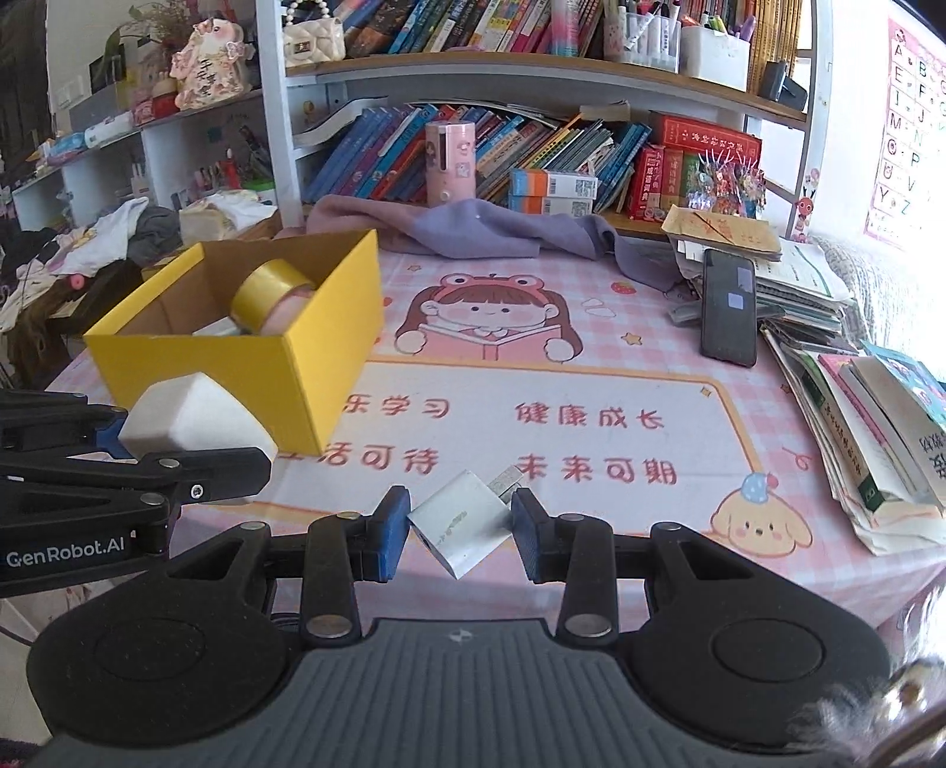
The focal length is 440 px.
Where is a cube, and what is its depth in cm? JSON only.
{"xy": [190, 420], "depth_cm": 13.4}
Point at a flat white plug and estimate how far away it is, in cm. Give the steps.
Location: (465, 523)
Edge pixels: (450, 481), (501, 543)
Span in the image = √((501 − 450)² + (543 − 481)²) = 80 px
Real span ≈ 2.6 cm
Depth = focal length × real span ÷ span in the image = 440 × 2.6 ÷ 80 = 14.3 cm
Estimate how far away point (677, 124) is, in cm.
62.7
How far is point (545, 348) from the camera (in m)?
0.475
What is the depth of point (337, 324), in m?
0.369
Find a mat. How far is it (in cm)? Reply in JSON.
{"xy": [592, 367], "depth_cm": 44.9}
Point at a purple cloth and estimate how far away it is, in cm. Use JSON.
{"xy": [473, 234], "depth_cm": 63.7}
